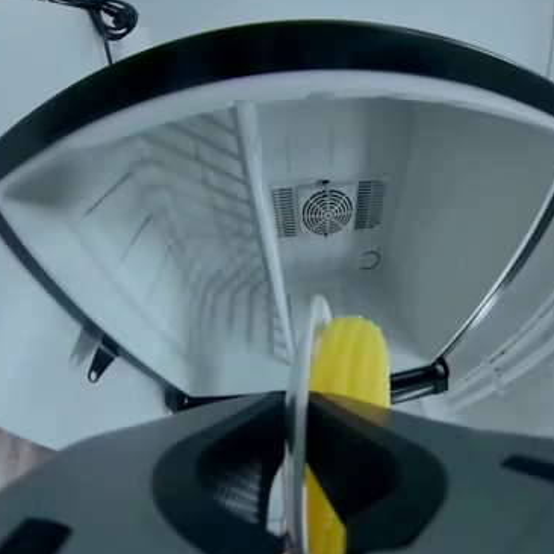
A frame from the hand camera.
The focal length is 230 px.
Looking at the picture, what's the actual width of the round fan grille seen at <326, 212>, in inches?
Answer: 3.1 in.
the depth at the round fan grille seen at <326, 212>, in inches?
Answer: 13.5 in.
